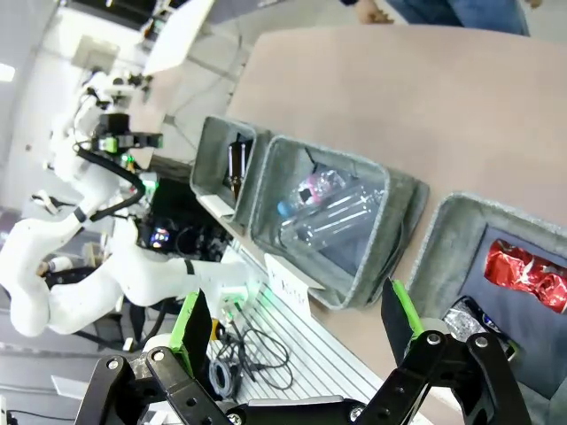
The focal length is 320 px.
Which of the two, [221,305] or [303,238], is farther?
[221,305]

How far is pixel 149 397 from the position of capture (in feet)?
0.308

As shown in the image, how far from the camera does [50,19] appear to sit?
11.416 ft

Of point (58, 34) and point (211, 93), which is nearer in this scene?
point (211, 93)

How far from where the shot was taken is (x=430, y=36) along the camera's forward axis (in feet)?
1.585

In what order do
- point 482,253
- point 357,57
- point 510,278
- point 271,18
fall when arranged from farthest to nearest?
point 271,18 → point 357,57 → point 482,253 → point 510,278

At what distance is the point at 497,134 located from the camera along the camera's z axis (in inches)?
15.09

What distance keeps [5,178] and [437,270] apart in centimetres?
592.6

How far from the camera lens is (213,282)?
0.935m

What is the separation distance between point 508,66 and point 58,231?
98.1 cm

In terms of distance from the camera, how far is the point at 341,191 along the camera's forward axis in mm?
590

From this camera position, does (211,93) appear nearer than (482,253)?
No

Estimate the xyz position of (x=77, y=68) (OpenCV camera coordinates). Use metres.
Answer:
(-3.353, -2.442, 4.105)

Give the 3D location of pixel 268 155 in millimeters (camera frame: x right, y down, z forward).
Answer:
(-28, -120, 607)

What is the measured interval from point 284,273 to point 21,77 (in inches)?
208.07

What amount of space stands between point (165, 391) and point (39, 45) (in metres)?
5.873

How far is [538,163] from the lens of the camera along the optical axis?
333 millimetres

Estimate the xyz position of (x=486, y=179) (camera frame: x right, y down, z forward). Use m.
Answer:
(0.286, -0.056, 0.392)

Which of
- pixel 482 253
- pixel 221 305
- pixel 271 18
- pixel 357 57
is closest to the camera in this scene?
pixel 482 253

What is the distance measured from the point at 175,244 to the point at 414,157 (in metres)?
1.932

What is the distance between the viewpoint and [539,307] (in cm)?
30.3

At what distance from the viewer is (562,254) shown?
0.285 meters

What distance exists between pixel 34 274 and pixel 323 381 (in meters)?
0.769
